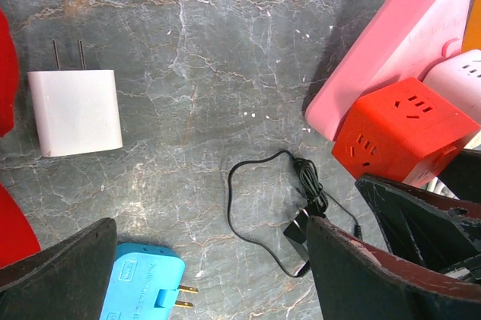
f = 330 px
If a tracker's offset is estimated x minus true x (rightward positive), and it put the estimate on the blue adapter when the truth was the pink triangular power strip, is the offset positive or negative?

negative

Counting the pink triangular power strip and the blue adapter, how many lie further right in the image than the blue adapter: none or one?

one

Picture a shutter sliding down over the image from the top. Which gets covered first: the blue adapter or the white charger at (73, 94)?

the white charger

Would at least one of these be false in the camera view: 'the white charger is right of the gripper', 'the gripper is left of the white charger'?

yes

